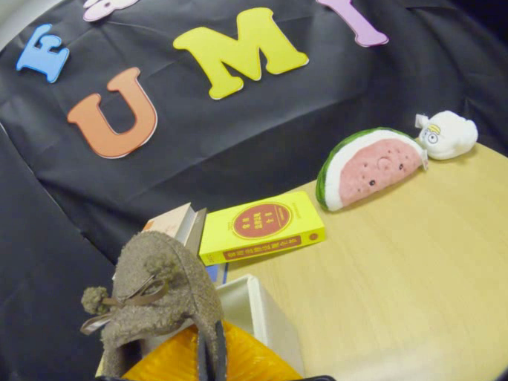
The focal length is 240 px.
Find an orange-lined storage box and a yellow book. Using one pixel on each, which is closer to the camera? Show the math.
Orange-lined storage box: pixel (258, 316), depth ~ 20.1 cm
Yellow book: pixel (262, 227), depth ~ 50.2 cm
Compare the depths: 20.1 < 50.2
Closer: orange-lined storage box
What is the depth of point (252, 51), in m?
0.59
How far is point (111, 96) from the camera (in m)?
0.68
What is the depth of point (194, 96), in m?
0.69
